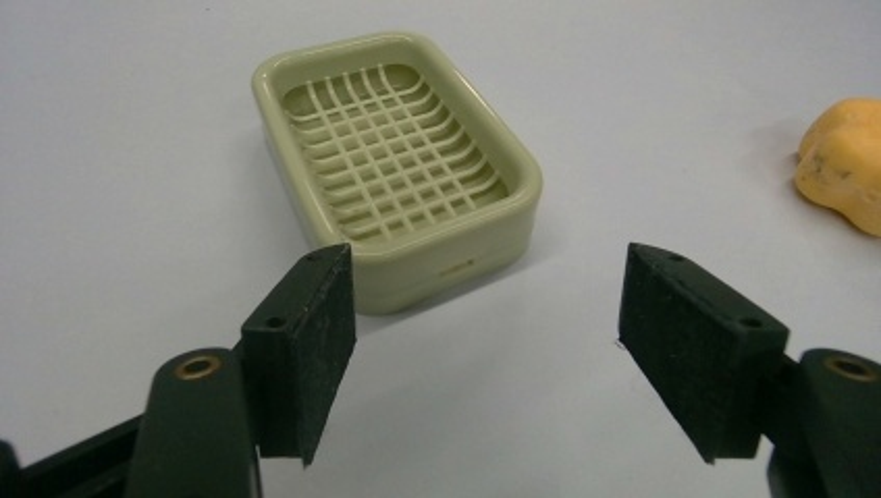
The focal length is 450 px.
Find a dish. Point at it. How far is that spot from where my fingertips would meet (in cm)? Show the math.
Where the fingertips would meet: pixel (479, 279), depth ≈ 11.4 cm
Dish: pixel (402, 164), depth ≈ 18.7 cm
Ahead = object depth − fingertip depth = 18.7 − 11.4 = 7.3 cm
Right of the fingertips ≈ -2.6 cm
Down from the fingertips ≈ -4.3 cm
Straight-line distance = √(ahead² + right² + down²) = √(7.3² + (-2.6)² + (-4.3)²) = 8.9 cm
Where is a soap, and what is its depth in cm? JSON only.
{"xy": [844, 164], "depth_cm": 18.4}
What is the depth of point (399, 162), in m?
0.19
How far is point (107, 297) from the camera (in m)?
0.16
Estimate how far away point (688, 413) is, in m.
0.08
